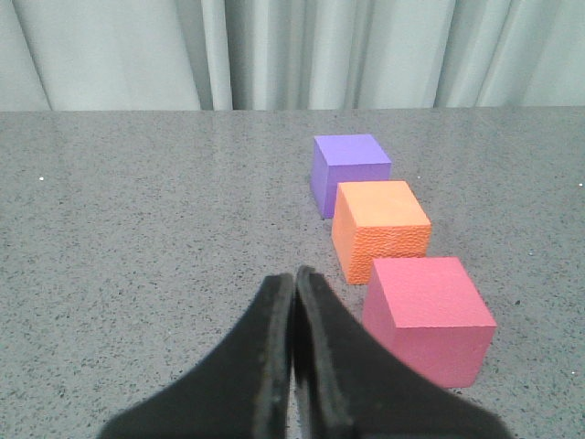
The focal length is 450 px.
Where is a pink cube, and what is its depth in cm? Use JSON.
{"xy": [427, 315], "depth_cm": 26.1}
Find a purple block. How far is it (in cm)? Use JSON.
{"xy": [354, 157], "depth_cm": 41.7}
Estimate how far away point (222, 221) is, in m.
0.425
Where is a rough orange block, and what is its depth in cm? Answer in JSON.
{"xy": [380, 221], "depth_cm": 33.5}
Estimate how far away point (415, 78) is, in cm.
66.4
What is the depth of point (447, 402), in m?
0.063
